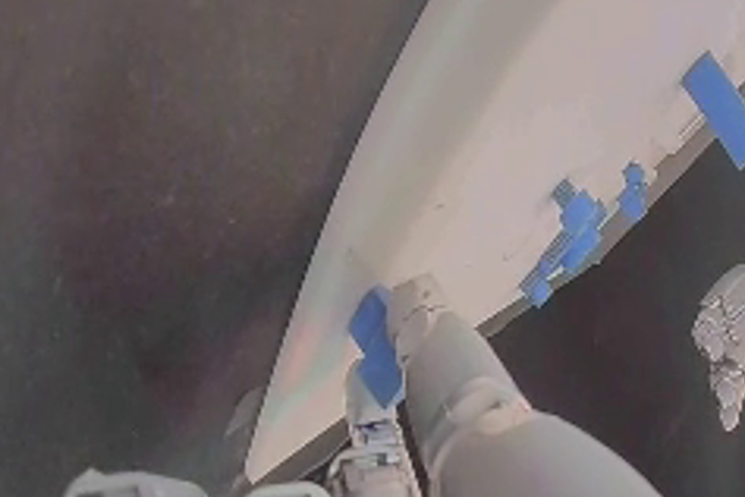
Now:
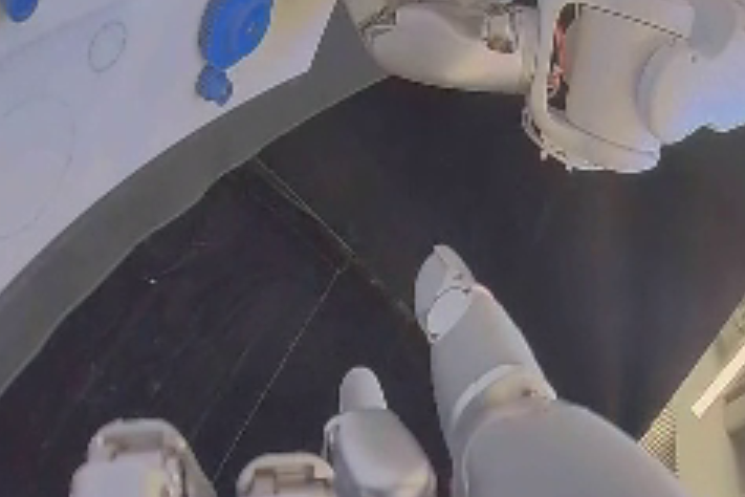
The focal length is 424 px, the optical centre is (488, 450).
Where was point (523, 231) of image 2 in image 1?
[656, 430]
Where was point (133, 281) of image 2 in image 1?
hidden
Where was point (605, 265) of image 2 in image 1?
[724, 476]
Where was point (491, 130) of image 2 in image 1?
[643, 332]
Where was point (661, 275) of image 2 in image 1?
out of view
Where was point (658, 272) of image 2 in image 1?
out of view
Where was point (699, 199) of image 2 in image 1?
out of view
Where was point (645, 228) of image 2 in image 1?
out of view
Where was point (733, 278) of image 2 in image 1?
out of view
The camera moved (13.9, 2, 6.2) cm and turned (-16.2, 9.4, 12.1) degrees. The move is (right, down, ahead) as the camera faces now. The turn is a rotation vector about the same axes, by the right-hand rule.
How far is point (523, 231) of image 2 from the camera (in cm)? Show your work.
Same point in image 1: (656, 430)
Lens distortion: too large to triangulate
Depth by eye ≈ 106.0 cm
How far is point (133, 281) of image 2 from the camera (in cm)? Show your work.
Same point in image 1: hidden, so can't triangulate
Depth by eye ≈ 56.3 cm
